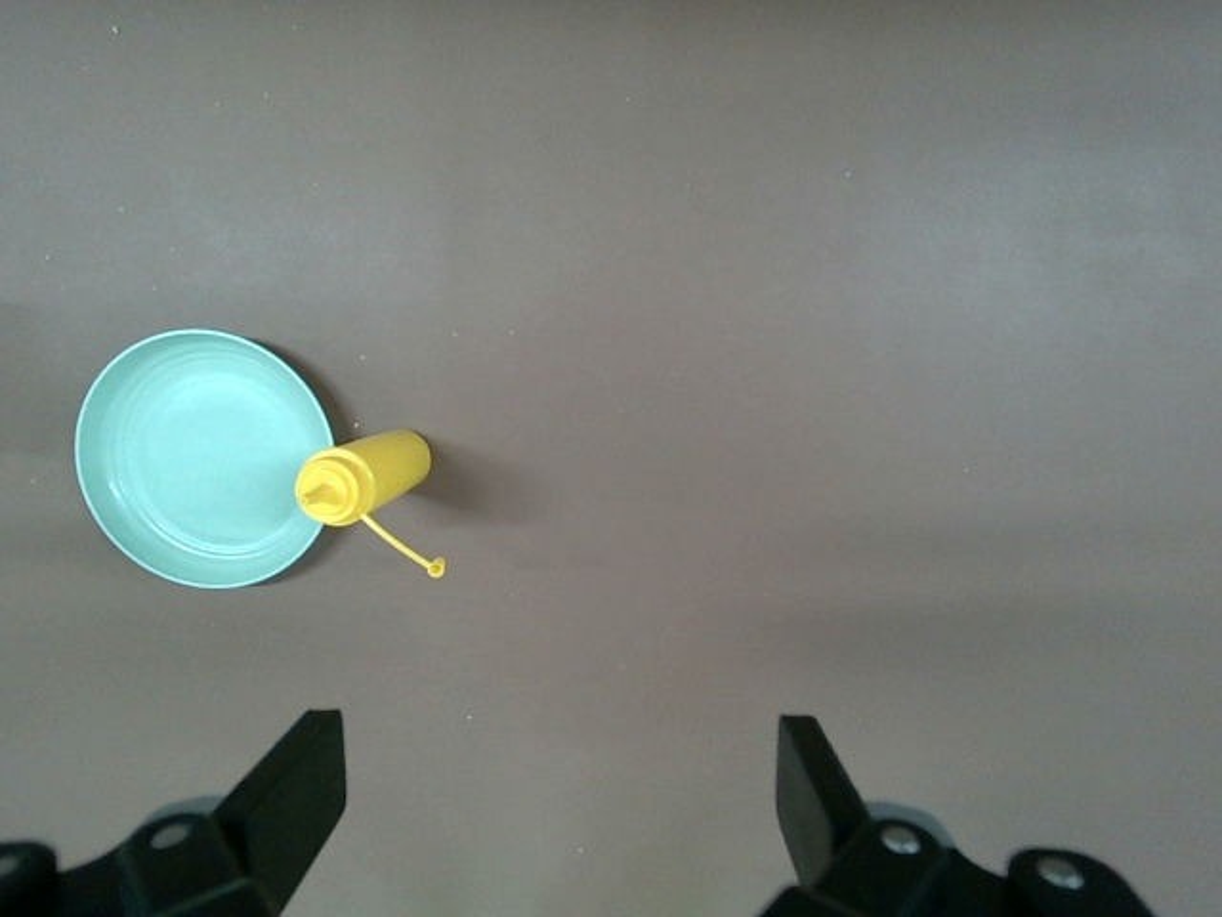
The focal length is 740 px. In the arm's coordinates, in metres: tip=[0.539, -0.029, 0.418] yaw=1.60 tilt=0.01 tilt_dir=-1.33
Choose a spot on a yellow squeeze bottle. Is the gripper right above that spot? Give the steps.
Yellow squeeze bottle: at (350, 478)
Spot straight below the gripper: (604, 474)
Offset right in the image ~ -0.145 m
Offset up in the image ~ 0.019 m
Image right, in the arm's axes = (cos(yaw), sin(yaw)) = (cos(1.60), sin(1.60)) = (-0.029, 1.000)
Image up, in the arm's axes = (-sin(yaw), cos(yaw)) = (-1.000, -0.029)
Move = offset right * image right + offset up * image up = -0.145 * (-0.029, 1.000) + 0.019 * (-1.000, -0.029) = (-0.015, -0.146) m
New position = tip + move = (0.539, -0.029) + (-0.015, -0.146) = (0.524, -0.175) m
Distance to move = sqrt((-0.015)**2 + (-0.146)**2) = 0.147 m
Lined up (within 0.02 m)? 0.147 >= 0.02, so no
